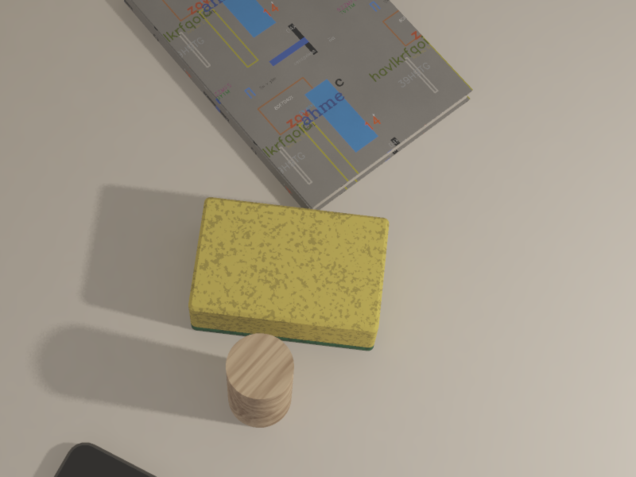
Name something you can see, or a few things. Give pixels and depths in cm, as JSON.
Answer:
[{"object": "sponge", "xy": [288, 273], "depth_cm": 79.9}]

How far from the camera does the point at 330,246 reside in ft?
2.644

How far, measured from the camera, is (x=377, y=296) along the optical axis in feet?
2.612

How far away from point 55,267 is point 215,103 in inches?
5.57

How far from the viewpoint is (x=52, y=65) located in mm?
885

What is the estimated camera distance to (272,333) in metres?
0.813

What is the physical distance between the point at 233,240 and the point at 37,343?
0.130 m

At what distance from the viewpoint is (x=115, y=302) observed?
32.66 inches

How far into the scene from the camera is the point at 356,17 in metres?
0.891

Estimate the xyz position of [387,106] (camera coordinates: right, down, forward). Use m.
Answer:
(0.043, -0.082, 0.869)

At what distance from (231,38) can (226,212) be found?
13.1cm

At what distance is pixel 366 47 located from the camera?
88.4 centimetres

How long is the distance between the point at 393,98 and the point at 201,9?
134mm

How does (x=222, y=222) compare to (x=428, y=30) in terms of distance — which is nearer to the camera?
(x=222, y=222)

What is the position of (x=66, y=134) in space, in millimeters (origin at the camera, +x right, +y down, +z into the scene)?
(-155, -64, 868)

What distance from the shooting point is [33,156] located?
0.862 meters

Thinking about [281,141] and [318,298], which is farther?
[281,141]
